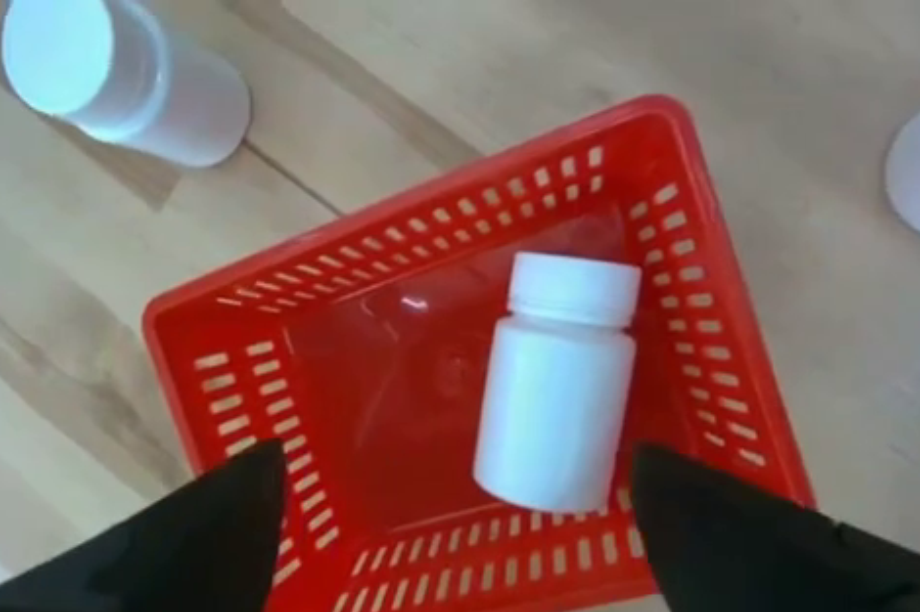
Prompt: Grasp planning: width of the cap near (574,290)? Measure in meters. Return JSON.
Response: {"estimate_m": 0.016}

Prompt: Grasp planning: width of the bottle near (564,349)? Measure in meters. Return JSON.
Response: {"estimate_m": 0.039}

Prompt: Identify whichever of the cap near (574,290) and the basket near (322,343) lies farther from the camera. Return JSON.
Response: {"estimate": "basket"}

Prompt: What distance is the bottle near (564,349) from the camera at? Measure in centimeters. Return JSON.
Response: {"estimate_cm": 16.7}

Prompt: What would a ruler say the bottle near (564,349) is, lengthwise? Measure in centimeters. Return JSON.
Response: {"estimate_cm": 6.9}

